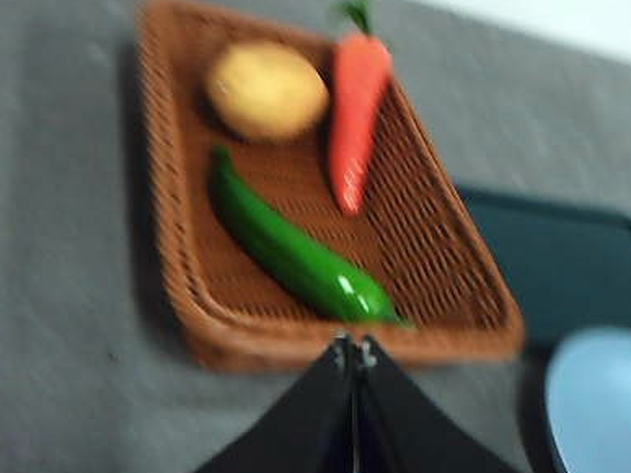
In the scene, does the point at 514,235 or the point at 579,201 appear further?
the point at 579,201

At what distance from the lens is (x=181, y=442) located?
338mm

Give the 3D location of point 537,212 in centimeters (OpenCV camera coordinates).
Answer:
(18.5, -2.0, 60.9)

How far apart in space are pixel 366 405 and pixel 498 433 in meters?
0.339

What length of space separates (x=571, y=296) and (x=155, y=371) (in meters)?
0.325

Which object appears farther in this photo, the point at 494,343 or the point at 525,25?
the point at 525,25

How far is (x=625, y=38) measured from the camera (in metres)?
0.975

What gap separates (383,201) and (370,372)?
382 millimetres

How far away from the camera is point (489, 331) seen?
0.399 meters

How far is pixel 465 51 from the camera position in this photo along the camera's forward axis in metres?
0.806

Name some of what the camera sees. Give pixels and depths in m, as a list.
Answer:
- pepper (294, 251): 0.396 m

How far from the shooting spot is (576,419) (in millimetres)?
448

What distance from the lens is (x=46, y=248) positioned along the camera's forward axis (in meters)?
0.383

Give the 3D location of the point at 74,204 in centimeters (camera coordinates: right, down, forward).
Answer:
(-13.1, -1.8, 41.1)

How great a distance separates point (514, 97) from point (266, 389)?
0.512 meters

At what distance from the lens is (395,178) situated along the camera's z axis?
49.4cm

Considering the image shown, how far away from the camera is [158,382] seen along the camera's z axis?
0.354 m

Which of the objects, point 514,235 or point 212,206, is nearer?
point 212,206
